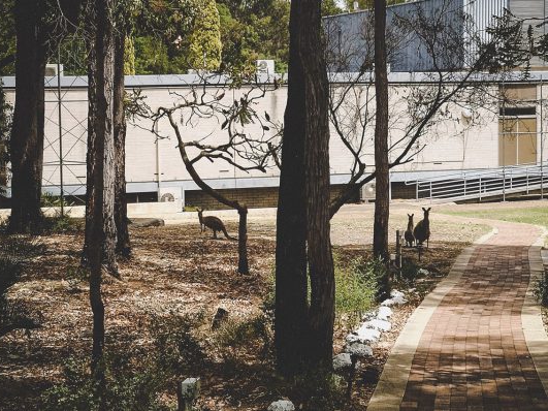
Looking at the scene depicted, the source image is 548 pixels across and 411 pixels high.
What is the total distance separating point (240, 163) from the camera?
30.0 meters

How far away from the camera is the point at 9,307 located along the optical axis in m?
8.28

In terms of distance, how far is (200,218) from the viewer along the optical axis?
17.8m

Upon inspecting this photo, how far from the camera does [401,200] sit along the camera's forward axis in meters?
31.6

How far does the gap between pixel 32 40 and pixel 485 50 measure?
8.78 m

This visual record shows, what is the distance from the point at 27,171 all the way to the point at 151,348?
30.8ft

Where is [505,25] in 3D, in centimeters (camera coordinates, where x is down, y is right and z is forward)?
(-258, 332, 1251)

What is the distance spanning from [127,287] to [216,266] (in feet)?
7.99

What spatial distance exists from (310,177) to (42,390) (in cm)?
291

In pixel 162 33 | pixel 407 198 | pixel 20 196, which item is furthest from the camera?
pixel 407 198

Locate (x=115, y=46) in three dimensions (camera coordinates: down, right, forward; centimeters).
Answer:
(-231, -232, 1277)

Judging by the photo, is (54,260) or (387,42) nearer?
(54,260)

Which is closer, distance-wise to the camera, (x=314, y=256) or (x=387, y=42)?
(x=314, y=256)

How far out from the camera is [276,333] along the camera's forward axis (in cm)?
820

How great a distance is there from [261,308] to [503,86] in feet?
54.1

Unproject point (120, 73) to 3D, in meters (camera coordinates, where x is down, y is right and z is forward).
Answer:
(-2.03, -2.37, 13.49)

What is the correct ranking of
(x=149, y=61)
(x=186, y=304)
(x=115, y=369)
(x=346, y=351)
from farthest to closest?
1. (x=149, y=61)
2. (x=186, y=304)
3. (x=346, y=351)
4. (x=115, y=369)

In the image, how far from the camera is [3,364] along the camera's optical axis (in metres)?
8.12

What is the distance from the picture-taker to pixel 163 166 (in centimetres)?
2890

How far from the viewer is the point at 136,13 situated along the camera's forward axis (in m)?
12.1

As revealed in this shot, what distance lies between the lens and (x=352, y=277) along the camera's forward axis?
12.1 metres

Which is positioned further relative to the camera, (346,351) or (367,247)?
(367,247)

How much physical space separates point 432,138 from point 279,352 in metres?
24.9
